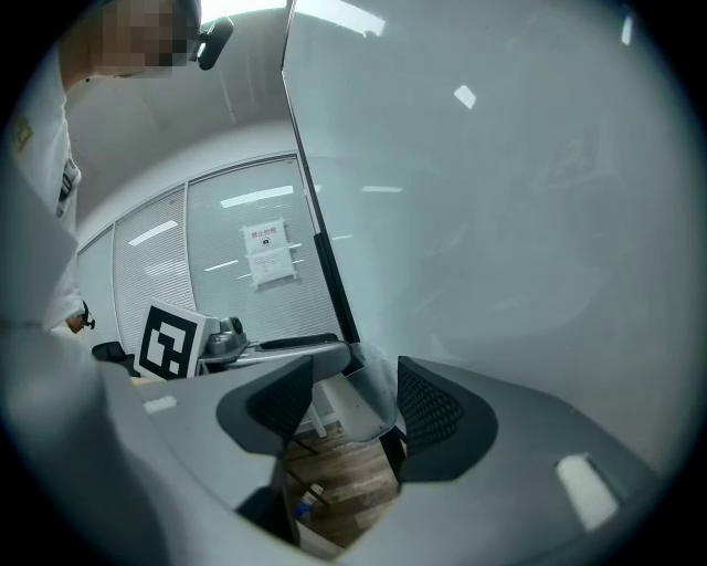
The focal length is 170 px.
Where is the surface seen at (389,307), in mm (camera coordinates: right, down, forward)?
(30, 23, 141)

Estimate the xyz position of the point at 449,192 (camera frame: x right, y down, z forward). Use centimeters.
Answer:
(4.2, -3.9, 6.4)

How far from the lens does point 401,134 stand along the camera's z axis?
7.3 cm

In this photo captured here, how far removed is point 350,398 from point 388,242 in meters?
0.15

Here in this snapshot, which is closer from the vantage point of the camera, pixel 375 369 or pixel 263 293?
pixel 375 369

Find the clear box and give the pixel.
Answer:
[367,419]

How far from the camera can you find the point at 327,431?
1.02 m

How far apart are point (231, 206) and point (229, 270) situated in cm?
52.4

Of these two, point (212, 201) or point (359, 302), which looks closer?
point (359, 302)

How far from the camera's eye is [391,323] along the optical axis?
143mm

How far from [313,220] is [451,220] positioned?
4.346 feet

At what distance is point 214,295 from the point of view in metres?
1.03

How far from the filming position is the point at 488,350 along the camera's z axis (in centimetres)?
6.4

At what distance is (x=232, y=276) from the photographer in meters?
1.07

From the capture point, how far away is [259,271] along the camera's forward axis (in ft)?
3.67

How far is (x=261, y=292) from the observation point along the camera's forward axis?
3.673ft

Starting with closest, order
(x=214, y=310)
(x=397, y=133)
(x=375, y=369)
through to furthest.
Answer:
(x=397, y=133)
(x=375, y=369)
(x=214, y=310)

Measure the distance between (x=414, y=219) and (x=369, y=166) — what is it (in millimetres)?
58
